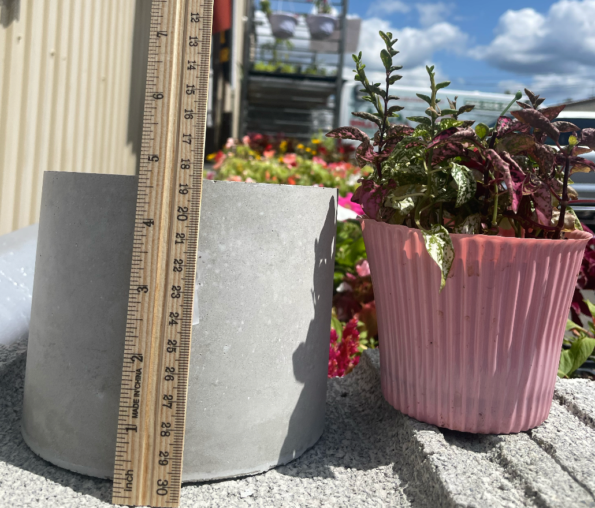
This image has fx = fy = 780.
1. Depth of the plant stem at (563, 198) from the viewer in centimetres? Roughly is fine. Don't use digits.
Thirty-six centimetres
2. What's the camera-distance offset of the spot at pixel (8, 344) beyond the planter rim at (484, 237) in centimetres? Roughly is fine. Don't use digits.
Eleven centimetres
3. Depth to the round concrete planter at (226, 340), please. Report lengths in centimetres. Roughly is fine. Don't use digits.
Thirty-five centimetres
